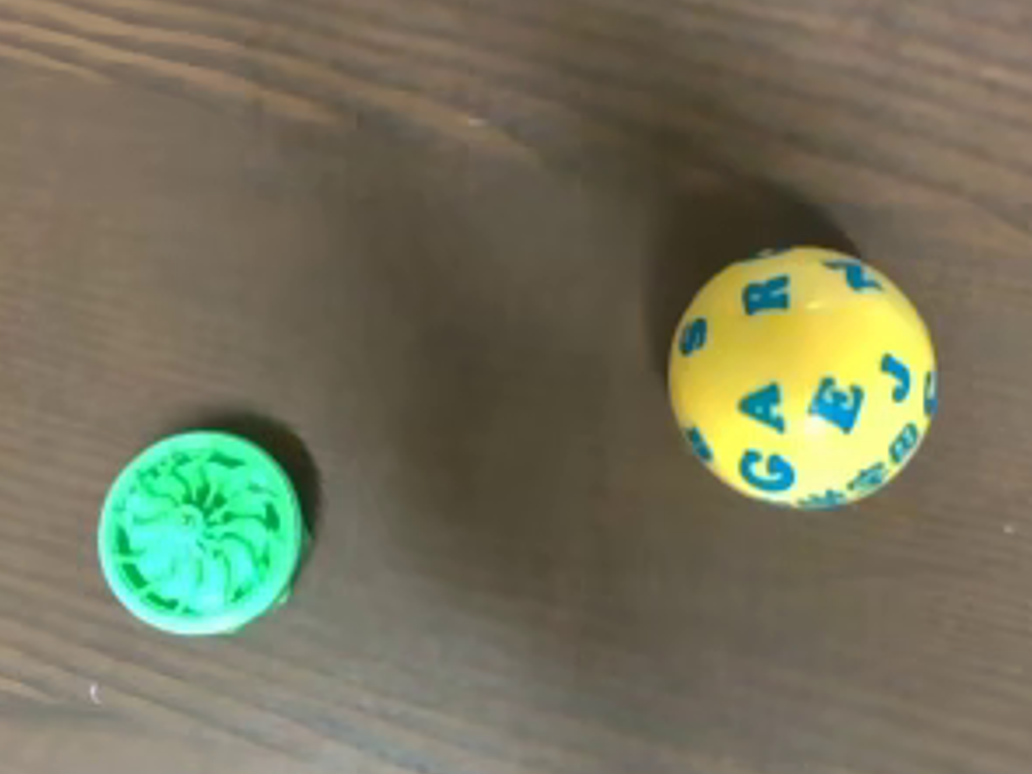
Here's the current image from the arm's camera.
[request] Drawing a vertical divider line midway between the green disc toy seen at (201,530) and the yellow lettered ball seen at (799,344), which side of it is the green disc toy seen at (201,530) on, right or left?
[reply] left
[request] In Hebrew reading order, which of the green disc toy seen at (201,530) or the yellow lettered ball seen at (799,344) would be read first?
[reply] the yellow lettered ball
